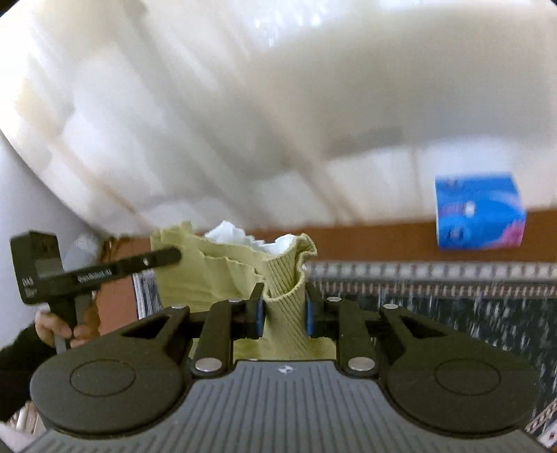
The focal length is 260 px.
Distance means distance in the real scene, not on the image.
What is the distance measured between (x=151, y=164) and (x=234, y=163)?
8.03 inches

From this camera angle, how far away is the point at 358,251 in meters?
0.383

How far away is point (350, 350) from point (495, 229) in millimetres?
312

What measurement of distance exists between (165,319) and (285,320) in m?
0.052

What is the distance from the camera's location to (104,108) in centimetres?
38.3

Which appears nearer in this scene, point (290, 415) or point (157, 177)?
point (290, 415)

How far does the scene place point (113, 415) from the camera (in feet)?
0.113

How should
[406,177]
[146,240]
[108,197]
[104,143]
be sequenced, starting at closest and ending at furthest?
[406,177] → [104,143] → [108,197] → [146,240]

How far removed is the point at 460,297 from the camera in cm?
25.0

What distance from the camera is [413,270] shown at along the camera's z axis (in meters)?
0.310

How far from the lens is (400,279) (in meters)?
0.311

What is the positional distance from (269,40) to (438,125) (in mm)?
227

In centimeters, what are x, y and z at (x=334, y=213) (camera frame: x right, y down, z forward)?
(9.0, -2.6, 43.8)

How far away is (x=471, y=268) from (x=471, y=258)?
0.017 meters

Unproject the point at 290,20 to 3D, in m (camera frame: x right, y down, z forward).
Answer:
(0.010, -0.225, 0.216)

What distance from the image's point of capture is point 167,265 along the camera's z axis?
8.69 inches

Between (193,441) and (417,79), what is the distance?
13.14 inches

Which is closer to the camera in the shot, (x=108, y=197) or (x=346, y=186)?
(x=346, y=186)

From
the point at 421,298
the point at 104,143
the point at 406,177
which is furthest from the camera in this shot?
the point at 104,143

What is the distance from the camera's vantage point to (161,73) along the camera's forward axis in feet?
1.001

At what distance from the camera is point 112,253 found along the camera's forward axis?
915 millimetres

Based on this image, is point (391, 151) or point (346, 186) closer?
point (391, 151)

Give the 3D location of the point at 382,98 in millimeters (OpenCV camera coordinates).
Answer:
(118, -152, 262)
